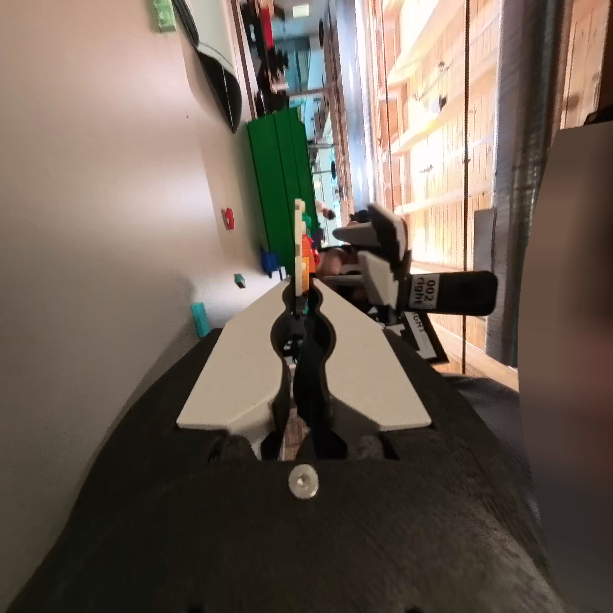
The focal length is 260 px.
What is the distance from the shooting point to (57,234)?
0.058 meters

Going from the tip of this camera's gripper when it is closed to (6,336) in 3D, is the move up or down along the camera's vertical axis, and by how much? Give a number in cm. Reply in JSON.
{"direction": "down", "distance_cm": 2.1}

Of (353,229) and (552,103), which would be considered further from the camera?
(552,103)

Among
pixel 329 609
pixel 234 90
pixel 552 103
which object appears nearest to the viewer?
pixel 329 609

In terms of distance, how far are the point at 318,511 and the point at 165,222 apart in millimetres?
114

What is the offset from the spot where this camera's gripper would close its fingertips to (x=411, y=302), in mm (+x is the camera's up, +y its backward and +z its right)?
(-10, -144, 121)

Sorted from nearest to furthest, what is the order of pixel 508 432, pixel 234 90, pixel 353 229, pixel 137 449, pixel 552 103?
pixel 137 449, pixel 353 229, pixel 234 90, pixel 508 432, pixel 552 103

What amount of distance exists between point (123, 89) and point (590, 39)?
152.85 inches

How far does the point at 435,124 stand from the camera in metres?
4.085

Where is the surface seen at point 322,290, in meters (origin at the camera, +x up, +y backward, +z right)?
(0.007, -0.119, 0.007)

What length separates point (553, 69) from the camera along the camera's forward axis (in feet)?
5.958

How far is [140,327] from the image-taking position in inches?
3.24

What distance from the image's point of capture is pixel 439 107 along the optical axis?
3.598 m

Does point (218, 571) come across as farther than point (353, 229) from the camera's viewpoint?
No

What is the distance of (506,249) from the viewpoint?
2.282 metres

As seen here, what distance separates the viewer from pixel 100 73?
0.267 ft

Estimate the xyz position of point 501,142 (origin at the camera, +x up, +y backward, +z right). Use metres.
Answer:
(1.371, -2.155, 1.633)

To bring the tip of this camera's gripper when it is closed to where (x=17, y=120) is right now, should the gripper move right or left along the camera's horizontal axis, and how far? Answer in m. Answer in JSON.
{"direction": "left", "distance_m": 0.060}

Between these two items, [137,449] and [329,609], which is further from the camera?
[137,449]

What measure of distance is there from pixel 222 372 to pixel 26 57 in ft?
0.284

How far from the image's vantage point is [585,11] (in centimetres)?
212.8

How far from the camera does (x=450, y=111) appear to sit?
3.673 m

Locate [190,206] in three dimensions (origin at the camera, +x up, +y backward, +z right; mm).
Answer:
(54, -139, -63)

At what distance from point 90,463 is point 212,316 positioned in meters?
0.094

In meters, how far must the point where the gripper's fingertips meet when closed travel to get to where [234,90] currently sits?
0.238

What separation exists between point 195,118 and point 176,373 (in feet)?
0.580

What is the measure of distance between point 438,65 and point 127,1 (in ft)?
18.993
